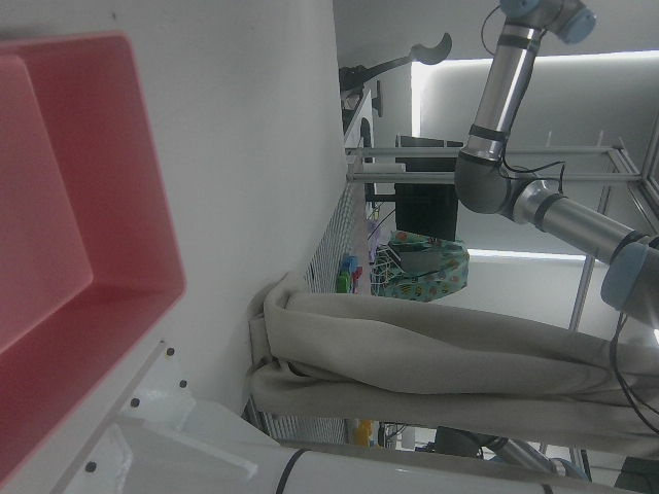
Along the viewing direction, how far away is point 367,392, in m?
The depth is 0.833 m.

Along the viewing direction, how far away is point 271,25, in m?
The depth is 0.990 m.

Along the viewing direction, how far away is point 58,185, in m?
The depth is 0.438 m.

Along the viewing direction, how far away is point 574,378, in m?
The depth is 0.808 m.

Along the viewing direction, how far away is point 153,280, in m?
The depth is 0.475 m.

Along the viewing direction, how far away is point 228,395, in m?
The depth is 0.844 m.

